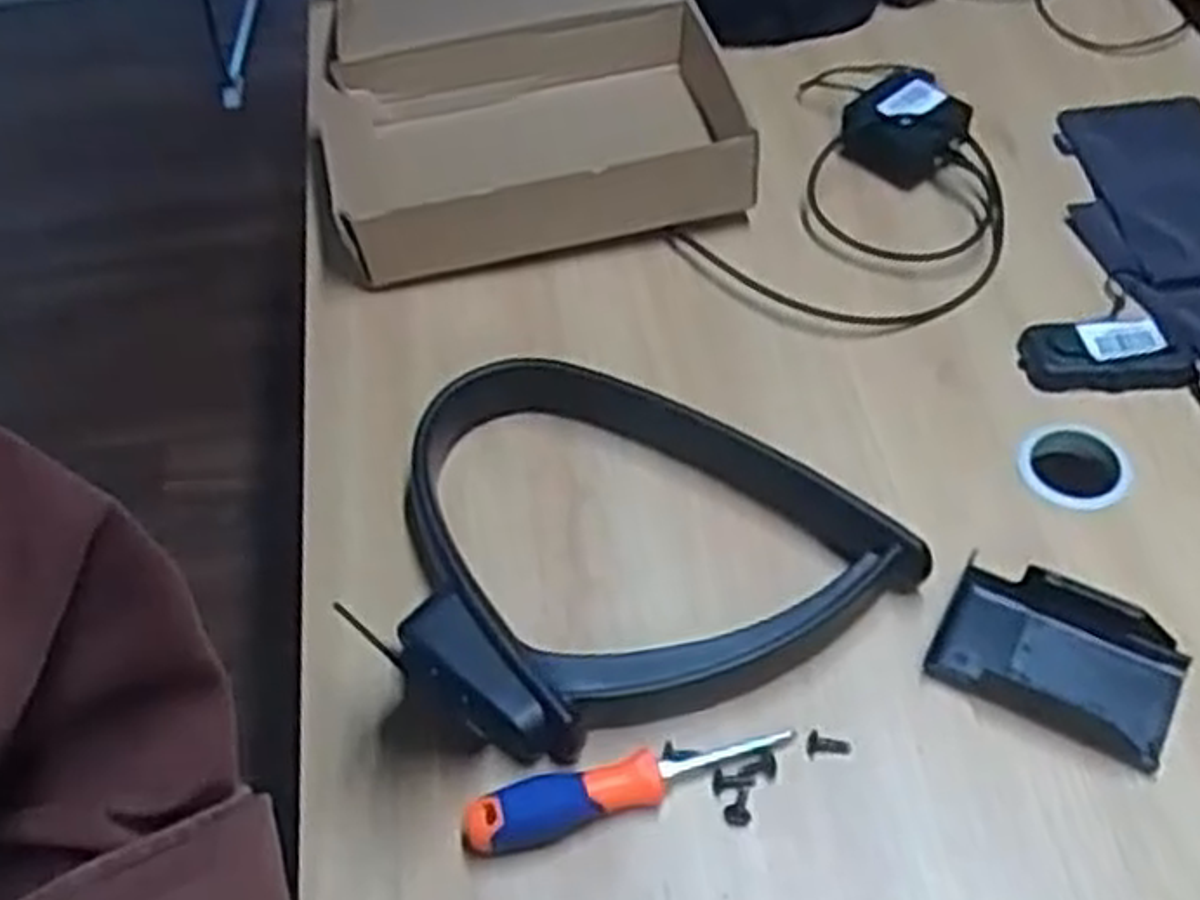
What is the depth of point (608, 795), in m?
0.636
